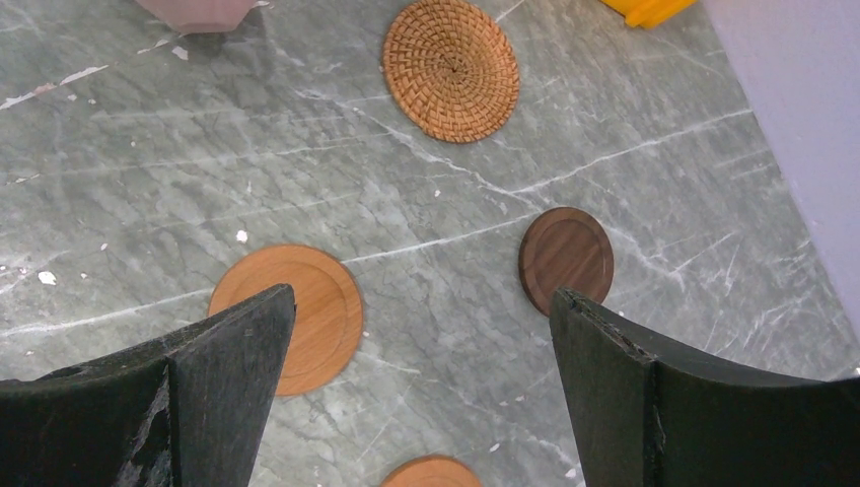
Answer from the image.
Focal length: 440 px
Filling the blank in 'the woven-textured disc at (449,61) is to the ___ of the pale pink cup', which word makes it true, right or left? -> Right
Suppose the image were accidentally flipped horizontally. Would the pale pink cup then show up to the right or left of the woven-textured disc? -> Right
Cutting the print down the middle and keeping only the right piece, would you still have most of the orange coaster at (299,266)? -> No
Would the orange coaster at (299,266) sit on the right once the photo is rotated through 180 degrees? -> Yes
